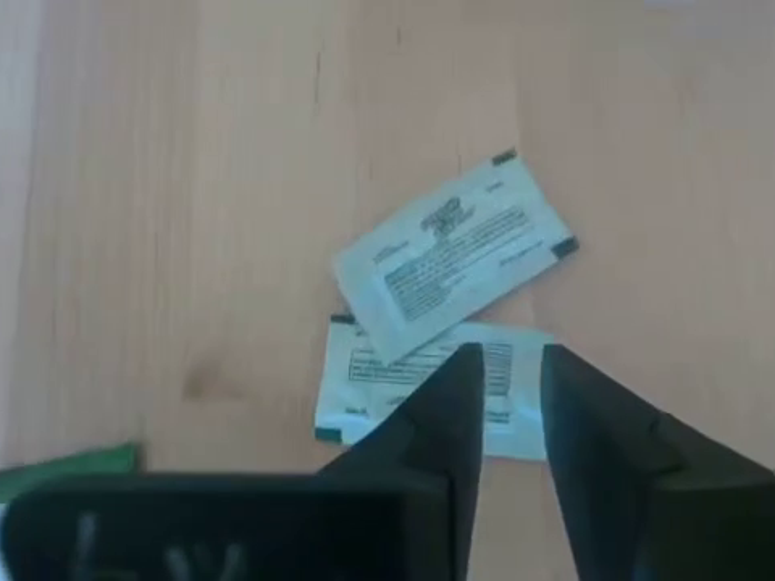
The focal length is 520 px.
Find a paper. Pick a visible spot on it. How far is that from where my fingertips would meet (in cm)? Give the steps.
Where the fingertips would meet: pixel (513, 377), depth ≈ 10.9 cm
Paper: pixel (465, 244), depth ≈ 14.5 cm
Forward = object depth - fingertip depth = 14.5 - 10.9 = 3.6 cm
Right of the fingertips ≈ -1.0 cm
Down from the fingertips ≈ -3.1 cm
Total distance = sqrt(forward^2 + right^2 + down^2) = sqrt(3.6^2 + (-1.0)^2 + (-3.1)^2) = 4.9 cm
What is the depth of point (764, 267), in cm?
14.4
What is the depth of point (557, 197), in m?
0.148
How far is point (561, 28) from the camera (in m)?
0.156
